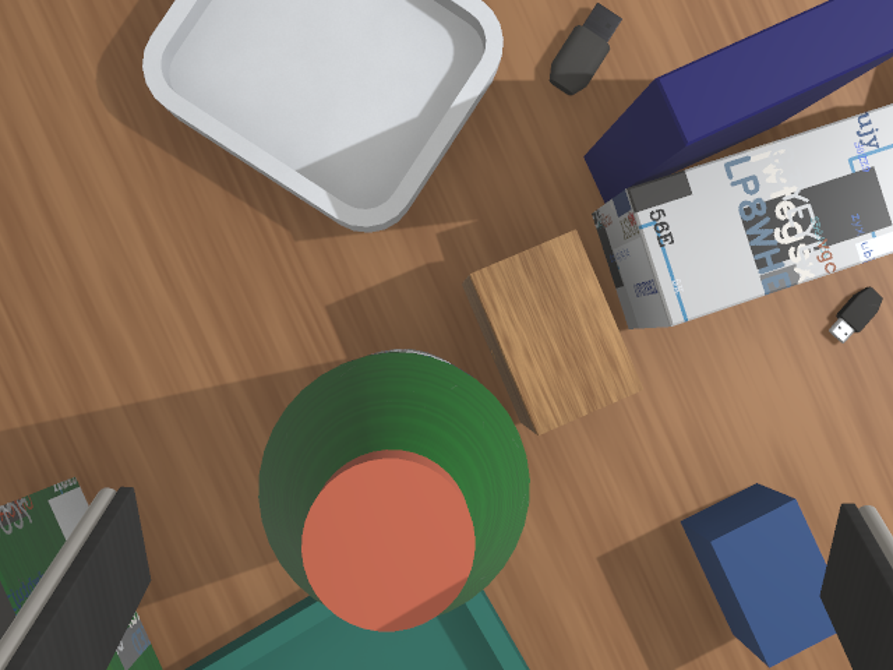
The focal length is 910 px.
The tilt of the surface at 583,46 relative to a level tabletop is 0 degrees.
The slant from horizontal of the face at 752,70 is 0 degrees.
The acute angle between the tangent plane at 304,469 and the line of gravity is 26 degrees.
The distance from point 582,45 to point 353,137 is 9.7 centimeters.
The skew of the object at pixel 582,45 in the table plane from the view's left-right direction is 58 degrees.
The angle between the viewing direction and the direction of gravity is 2 degrees.
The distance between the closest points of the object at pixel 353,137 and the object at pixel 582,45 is 2.1 centimeters.
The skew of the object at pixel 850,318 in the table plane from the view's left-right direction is 48 degrees.
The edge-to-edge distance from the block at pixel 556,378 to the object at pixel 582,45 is 5.9 centimeters.
